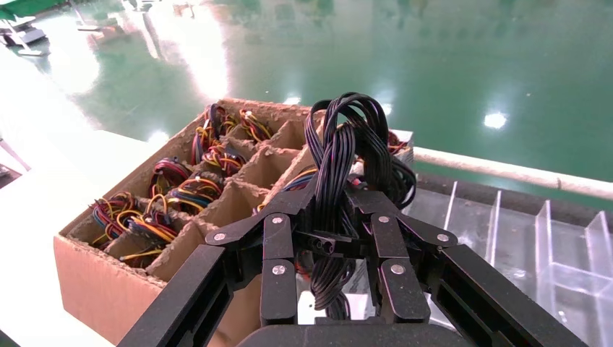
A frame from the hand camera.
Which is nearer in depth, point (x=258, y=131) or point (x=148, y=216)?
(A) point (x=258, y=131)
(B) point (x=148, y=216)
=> (B)
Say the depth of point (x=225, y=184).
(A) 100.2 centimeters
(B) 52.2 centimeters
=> (B)
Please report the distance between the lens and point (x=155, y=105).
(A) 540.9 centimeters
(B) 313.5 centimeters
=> (B)
